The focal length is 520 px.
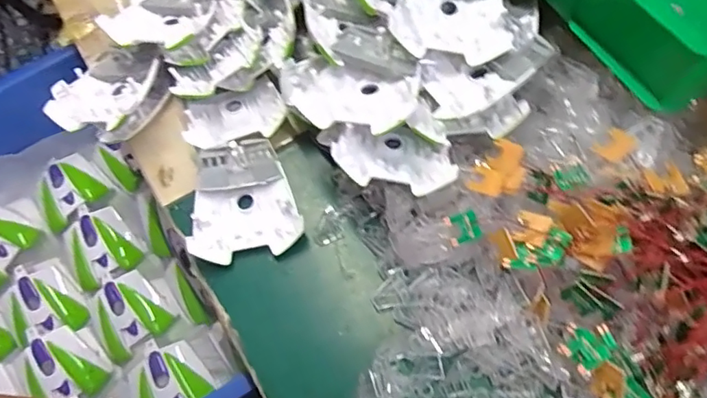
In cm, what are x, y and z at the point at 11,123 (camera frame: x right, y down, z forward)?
(-44.0, -9.6, 67.2)

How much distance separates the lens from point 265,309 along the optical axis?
46.3 cm

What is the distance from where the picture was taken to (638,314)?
40.3 centimetres

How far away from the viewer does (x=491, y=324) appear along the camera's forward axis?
415 millimetres

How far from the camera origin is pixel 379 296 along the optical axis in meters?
0.459

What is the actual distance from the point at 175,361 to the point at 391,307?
30.4 cm

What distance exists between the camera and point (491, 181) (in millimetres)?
425

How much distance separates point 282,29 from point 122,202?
0.365 m

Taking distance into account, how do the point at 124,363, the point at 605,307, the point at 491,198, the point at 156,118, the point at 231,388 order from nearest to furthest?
the point at 605,307 → the point at 491,198 → the point at 231,388 → the point at 156,118 → the point at 124,363

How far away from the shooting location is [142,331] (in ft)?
2.086

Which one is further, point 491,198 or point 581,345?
point 491,198

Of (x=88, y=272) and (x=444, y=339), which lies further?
(x=88, y=272)

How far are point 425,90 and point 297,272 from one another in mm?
200

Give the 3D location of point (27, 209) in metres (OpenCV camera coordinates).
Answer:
(-0.442, 0.014, 0.710)

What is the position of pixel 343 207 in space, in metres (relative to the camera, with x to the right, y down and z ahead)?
(-0.010, 0.008, 0.495)

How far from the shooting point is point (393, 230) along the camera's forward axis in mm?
451

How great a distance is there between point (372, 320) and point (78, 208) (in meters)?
0.455

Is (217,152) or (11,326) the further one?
(11,326)

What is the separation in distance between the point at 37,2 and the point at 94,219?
376 millimetres

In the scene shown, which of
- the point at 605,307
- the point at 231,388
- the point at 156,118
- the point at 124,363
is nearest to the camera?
the point at 605,307

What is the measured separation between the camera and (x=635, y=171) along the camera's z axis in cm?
39.2

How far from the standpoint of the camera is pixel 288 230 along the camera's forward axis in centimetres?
47.7

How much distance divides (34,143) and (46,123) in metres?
0.052
